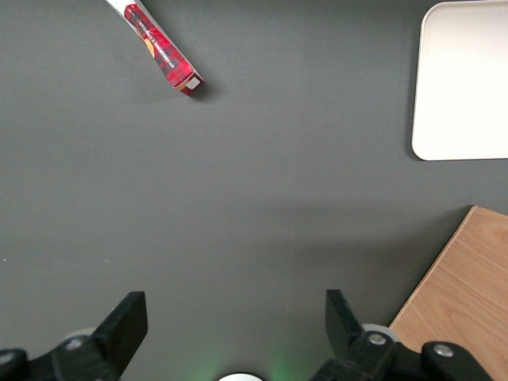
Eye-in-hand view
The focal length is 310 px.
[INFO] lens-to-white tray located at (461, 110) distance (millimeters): 554
